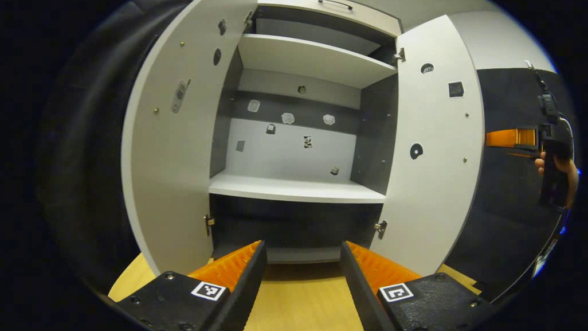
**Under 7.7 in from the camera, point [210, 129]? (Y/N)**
N

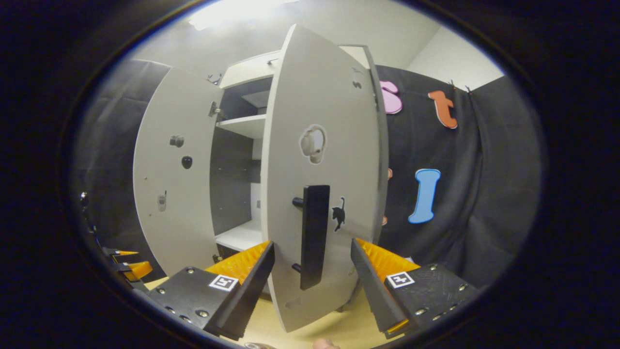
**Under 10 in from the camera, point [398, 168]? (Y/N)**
N

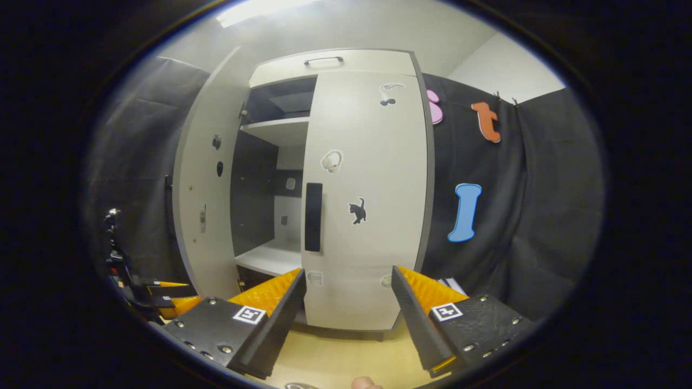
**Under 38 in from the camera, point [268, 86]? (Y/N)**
Y

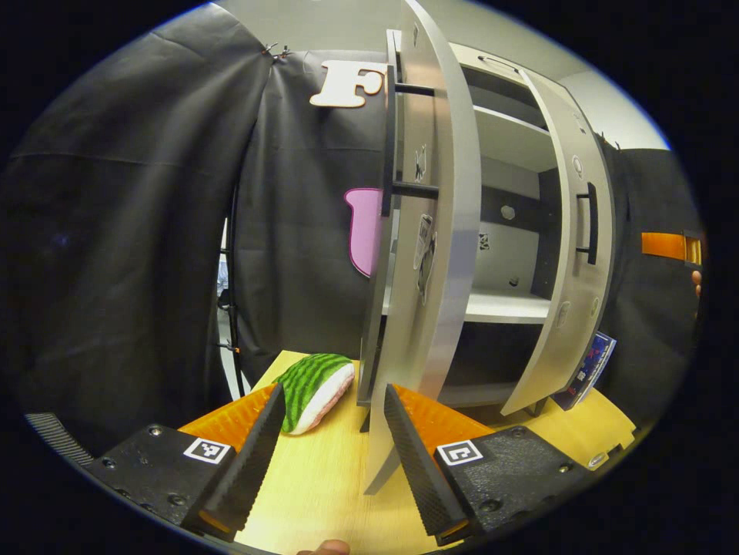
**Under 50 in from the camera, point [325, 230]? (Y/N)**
Y

